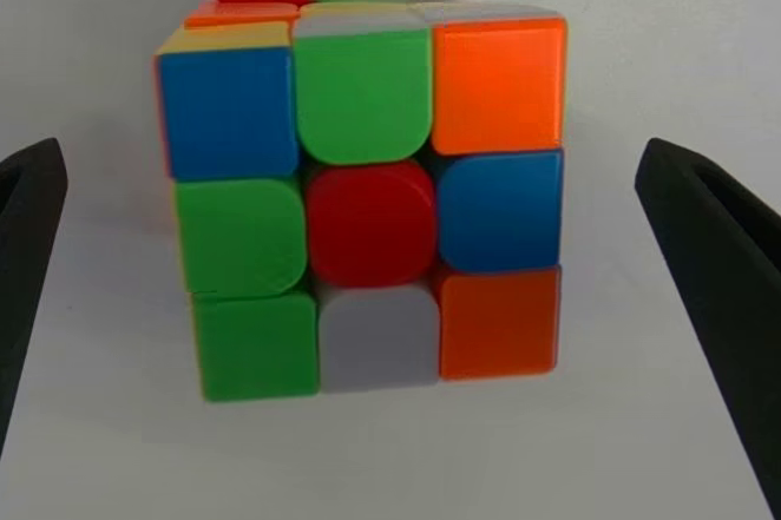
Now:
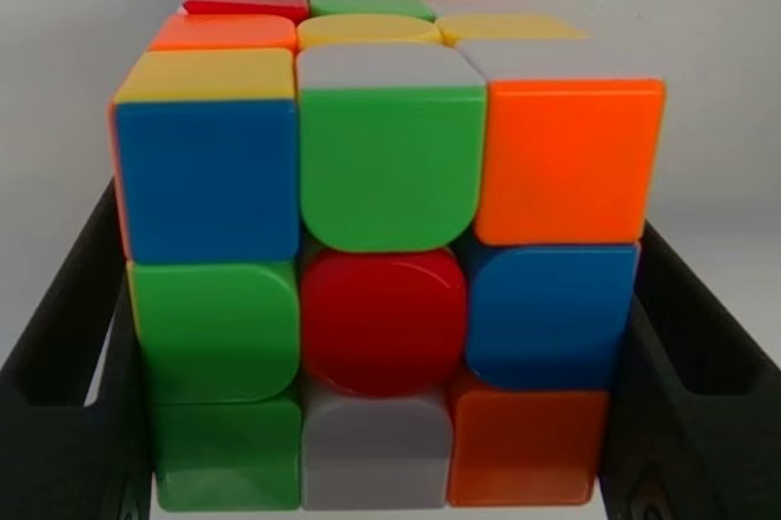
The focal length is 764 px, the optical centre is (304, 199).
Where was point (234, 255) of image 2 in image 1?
moved
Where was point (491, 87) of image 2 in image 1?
moved
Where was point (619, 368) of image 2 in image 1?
on the gripper
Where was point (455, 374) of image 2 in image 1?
on the gripper
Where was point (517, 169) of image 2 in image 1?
moved
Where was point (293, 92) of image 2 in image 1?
moved
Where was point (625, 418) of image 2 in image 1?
on the gripper
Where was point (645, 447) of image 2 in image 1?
on the gripper
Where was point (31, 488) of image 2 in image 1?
on the gripper
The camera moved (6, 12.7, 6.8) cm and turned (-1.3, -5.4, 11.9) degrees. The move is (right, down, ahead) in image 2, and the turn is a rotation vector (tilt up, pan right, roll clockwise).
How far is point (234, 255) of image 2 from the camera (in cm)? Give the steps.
In image 1: it moved, so can't triangulate
Depth ≈ 8.7 cm
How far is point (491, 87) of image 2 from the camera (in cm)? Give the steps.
In image 1: it moved, so can't triangulate
Depth ≈ 8.1 cm
